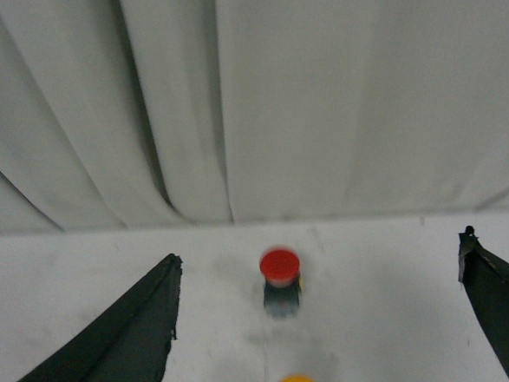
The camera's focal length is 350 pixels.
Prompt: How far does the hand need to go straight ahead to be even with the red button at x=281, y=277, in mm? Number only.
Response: 148

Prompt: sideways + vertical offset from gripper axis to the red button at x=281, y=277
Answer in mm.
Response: left: 5, down: 163

